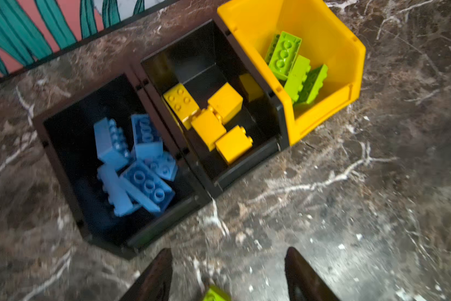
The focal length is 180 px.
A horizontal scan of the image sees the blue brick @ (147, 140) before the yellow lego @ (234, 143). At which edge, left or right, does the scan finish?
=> right
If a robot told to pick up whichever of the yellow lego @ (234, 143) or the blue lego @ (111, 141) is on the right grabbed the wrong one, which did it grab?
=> the blue lego
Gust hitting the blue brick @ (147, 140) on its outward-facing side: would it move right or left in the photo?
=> right
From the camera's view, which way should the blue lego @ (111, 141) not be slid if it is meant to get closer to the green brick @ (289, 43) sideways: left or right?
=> left
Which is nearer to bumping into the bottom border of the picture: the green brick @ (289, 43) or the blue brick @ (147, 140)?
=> the blue brick
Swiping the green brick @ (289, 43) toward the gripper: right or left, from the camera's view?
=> left
